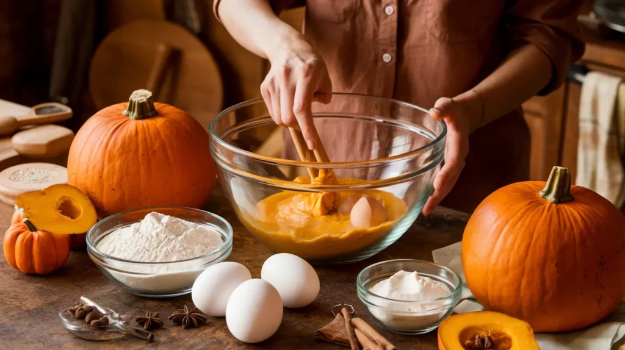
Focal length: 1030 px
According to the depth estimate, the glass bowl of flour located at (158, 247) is one hundred fifteen centimetres from the camera.
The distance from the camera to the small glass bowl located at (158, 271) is one hundred thirteen centimetres.
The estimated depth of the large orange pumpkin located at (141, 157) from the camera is one hundred twenty-eight centimetres.
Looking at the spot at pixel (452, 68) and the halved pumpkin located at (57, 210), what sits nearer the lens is the halved pumpkin located at (57, 210).
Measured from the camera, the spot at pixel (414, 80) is one hundred forty-eight centimetres away.
